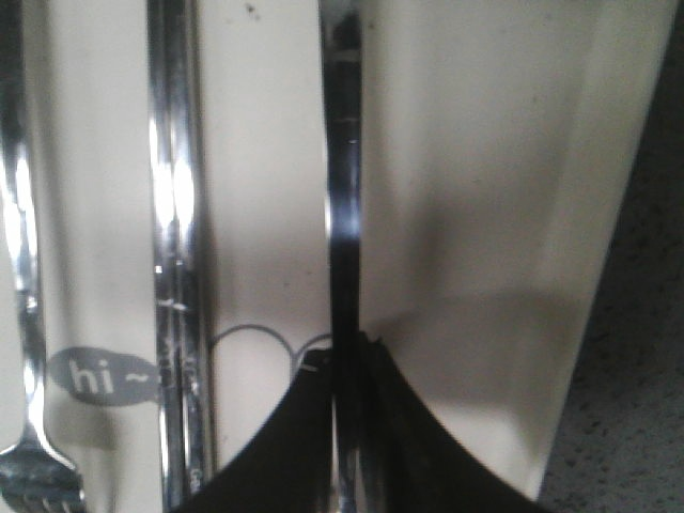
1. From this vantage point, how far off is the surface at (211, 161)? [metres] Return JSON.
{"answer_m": 0.122}
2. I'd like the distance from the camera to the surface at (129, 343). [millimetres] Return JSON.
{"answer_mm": 140}
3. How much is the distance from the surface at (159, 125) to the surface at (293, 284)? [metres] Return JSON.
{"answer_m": 0.048}
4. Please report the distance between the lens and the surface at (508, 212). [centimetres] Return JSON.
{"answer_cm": 11.8}
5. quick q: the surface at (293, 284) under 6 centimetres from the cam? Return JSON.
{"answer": false}
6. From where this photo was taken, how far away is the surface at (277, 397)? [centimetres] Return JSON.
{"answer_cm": 14.1}
